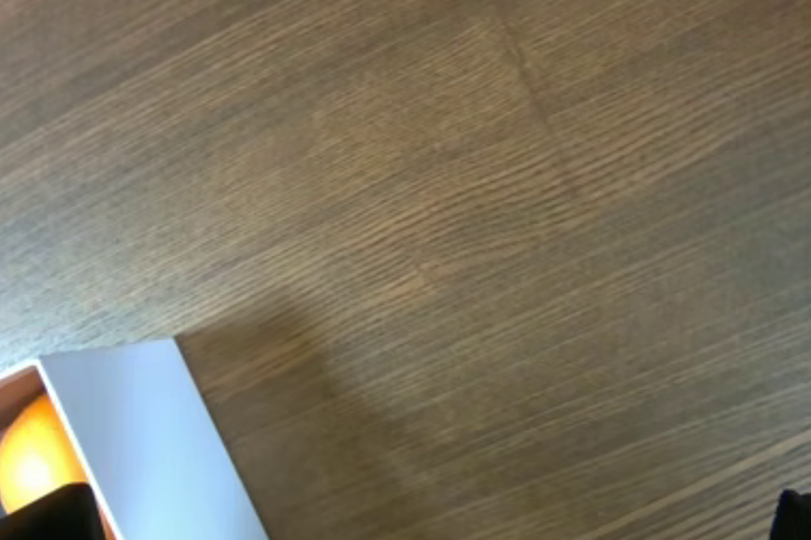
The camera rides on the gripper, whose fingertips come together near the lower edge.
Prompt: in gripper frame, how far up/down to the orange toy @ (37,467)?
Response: 10.2 centimetres down

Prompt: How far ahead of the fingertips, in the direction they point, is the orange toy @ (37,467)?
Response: 12.7 centimetres

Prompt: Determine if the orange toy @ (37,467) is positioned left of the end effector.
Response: yes

